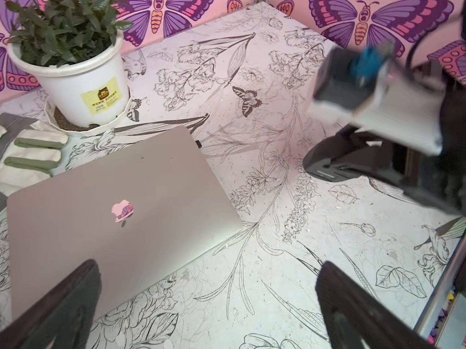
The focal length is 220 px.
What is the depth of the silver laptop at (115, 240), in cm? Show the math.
Physical size ≈ 21.3 cm
Edges: (84, 164), (137, 293)
Size in pixels = √((137 − 84)² + (293 − 164)²) = 139 px
Distance from the camera = focal length × physical size / size in pixels = 220 × 21.3 / 139 = 33.7 cm
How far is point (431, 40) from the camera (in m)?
0.507
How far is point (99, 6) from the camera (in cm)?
30.8
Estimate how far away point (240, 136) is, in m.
0.439
